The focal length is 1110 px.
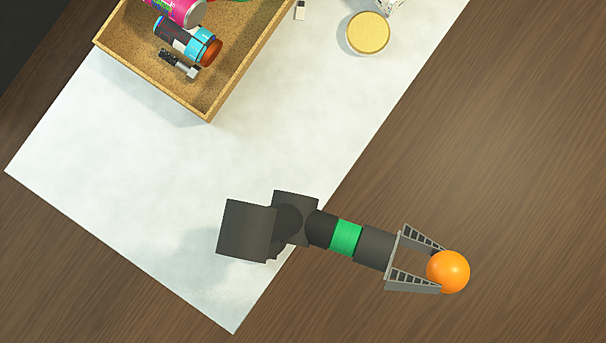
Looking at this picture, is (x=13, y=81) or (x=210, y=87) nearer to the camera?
(x=210, y=87)

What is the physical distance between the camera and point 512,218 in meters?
2.950

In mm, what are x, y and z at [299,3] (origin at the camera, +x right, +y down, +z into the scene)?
(-8, -326, 2153)

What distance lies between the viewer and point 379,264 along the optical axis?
5.733 ft

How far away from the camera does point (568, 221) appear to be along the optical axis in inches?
116.11

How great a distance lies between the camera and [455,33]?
2.980 m

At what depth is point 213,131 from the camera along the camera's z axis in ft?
7.033

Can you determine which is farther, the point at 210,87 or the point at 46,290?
the point at 46,290

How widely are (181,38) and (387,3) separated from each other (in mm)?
390

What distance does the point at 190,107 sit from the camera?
6.795ft

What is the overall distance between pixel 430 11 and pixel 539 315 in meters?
1.103

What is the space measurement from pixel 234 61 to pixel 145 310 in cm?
101.5

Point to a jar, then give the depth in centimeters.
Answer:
(189, 41), 208.7 centimeters

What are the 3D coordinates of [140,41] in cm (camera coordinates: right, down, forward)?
(-31.4, -25.1, 215.1)

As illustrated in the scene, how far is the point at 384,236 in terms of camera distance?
1752 mm

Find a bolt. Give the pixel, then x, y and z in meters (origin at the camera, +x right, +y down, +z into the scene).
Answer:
(181, 66), at (-0.232, -0.201, 2.123)

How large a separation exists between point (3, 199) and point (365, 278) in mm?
982

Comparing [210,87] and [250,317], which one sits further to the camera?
[250,317]

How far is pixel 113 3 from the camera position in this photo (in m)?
2.984
